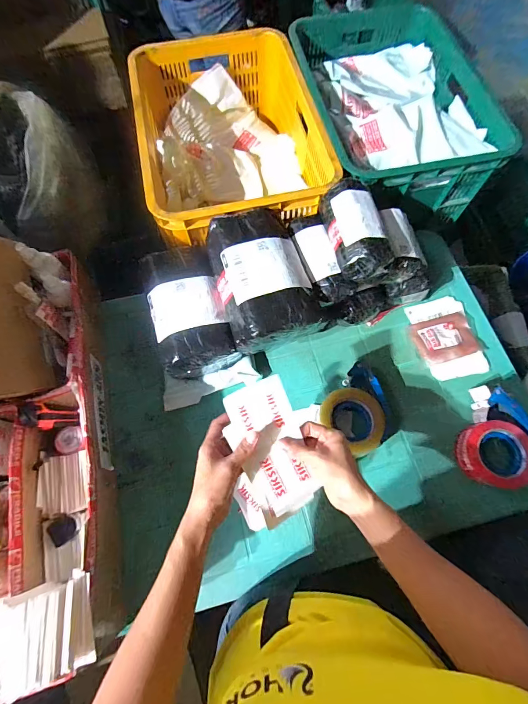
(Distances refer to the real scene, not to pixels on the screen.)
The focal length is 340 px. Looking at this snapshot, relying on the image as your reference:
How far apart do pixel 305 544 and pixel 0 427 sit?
1.712 feet

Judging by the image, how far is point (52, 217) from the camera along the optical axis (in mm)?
1070

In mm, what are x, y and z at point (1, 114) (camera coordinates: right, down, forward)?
(-805, -731, 1032)

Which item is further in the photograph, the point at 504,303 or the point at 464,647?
the point at 504,303

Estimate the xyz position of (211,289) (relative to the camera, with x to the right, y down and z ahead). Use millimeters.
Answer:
(-96, -114, 614)

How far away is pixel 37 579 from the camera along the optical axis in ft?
1.48

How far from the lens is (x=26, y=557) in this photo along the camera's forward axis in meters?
0.44

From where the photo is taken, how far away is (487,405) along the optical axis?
23.84 inches

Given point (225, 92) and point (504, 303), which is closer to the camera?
point (225, 92)

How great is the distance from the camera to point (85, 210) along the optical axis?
1.19 m

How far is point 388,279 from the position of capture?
0.61 meters

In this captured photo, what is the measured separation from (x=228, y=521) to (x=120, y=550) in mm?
179

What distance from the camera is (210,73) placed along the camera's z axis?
806mm

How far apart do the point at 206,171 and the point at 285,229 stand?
13.09 inches

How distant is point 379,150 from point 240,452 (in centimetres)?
66.7

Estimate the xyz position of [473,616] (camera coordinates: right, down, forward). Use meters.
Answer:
(0.202, 0.255, 0.325)

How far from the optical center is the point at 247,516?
57.6 centimetres

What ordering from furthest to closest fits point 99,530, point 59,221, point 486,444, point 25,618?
point 59,221 > point 486,444 > point 99,530 > point 25,618

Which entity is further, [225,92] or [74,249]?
[74,249]

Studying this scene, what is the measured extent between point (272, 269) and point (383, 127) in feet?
1.44

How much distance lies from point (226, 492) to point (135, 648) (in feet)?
0.54

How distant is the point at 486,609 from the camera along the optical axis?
0.32 m

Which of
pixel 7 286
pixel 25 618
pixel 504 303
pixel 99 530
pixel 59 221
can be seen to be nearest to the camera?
pixel 25 618
